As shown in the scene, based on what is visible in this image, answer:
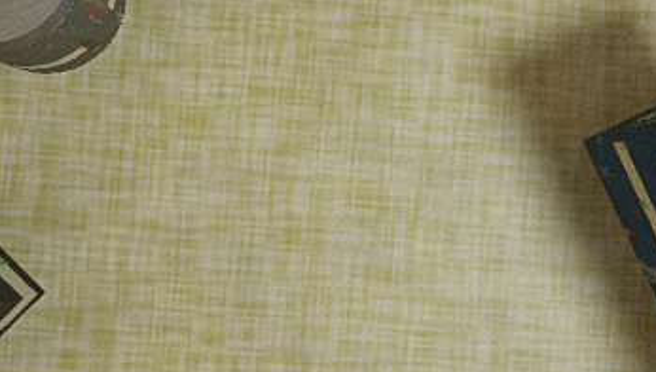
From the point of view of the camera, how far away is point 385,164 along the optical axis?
720 millimetres

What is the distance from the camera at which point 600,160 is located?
2.263 feet

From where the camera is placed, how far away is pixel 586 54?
0.72 meters

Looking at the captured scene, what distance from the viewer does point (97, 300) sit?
2.377 feet

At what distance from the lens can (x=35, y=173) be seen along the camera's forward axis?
0.73 metres
